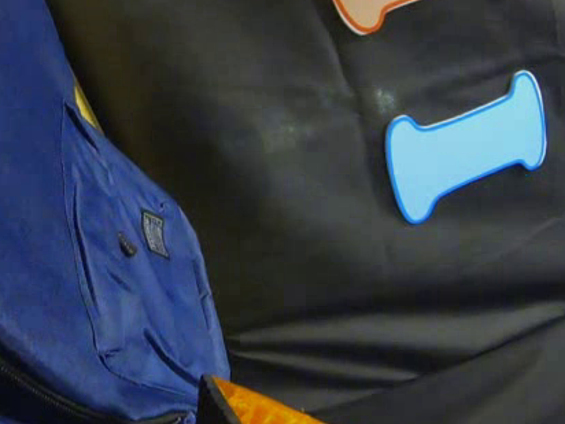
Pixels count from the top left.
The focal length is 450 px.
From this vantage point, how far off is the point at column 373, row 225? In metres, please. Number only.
0.594
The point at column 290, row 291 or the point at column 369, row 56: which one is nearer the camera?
point at column 369, row 56
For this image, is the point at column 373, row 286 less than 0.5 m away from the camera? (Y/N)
N
